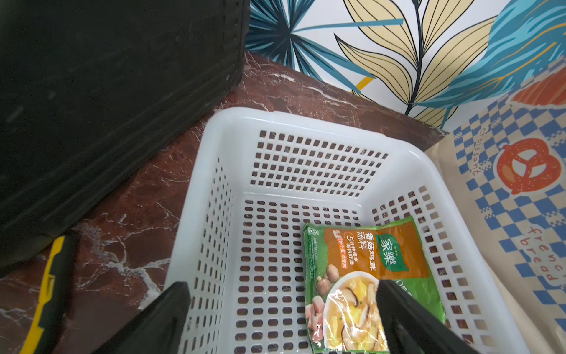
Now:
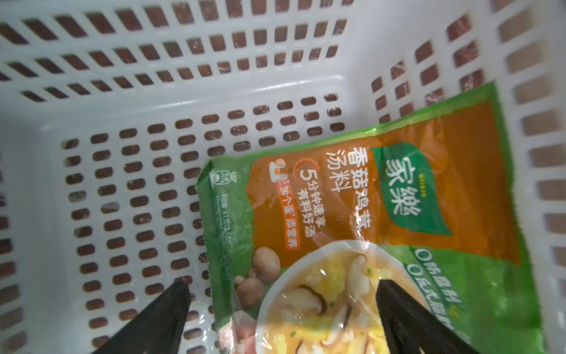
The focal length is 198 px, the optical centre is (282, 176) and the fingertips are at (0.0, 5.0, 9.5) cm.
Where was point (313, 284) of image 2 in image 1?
[352, 288]
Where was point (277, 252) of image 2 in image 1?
[337, 268]
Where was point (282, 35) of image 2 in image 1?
[342, 185]
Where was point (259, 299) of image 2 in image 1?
[327, 291]
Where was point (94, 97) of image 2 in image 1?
[263, 187]
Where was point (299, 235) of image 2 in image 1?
[347, 263]
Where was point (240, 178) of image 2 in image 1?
[320, 233]
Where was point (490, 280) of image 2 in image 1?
[424, 287]
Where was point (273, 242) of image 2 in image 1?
[335, 263]
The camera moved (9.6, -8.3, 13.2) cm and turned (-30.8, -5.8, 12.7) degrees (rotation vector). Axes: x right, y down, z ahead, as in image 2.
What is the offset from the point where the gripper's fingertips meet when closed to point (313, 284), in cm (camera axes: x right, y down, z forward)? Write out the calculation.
Same point in image 1: (352, 288)
Lens distortion: small
Without the rotation = (352, 288) rotated by (30.8, 5.8, -12.7) degrees = (376, 156)
Parallax in y = 156 - 284 = -128 px
Pixels from centre = 156 - 176 = -20 px
Depth = (focal length * move down - pixels from centre * move ahead) / parallax = (198 * (-8.3) - (-20) * 13.2) / (-128) = (-1643.4 - (-264)) / (-128) = -1379.4 / (-128) = 10.8 cm
Right of the camera ~ 1.7 cm
Down from the camera ~ 5.5 cm
From the fingertips = (right, down, depth) - fingertips = (1.7, 5.5, 10.8) - (0.0, 5.0, 9.5) = (1.7, 0.5, 1.3) cm
Between the fingers? maybe
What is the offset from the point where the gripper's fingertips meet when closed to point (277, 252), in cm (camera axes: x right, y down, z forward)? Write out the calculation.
Same point in image 1: (337, 268)
Lens distortion: small
Without the rotation = (337, 268) rotated by (30.8, 5.8, -12.7) degrees = (361, 142)
Parallax in y = 142 - 252 = -110 px
Pixels from centre = 142 - 176 = -34 px
Depth = (focal length * move down - pixels from centre * move ahead) / parallax = (198 * (-8.3) - (-34) * 13.2) / (-110) = (-1643.4 - (-448.8)) / (-110) = -1194.6 / (-110) = 10.9 cm
Right of the camera ~ -0.3 cm
Down from the camera ~ 3.9 cm
From the fingertips = (right, down, depth) - fingertips = (-0.3, 3.9, 10.9) - (0.0, 5.0, 9.5) = (-0.3, -1.1, 1.4) cm
Between the fingers? no
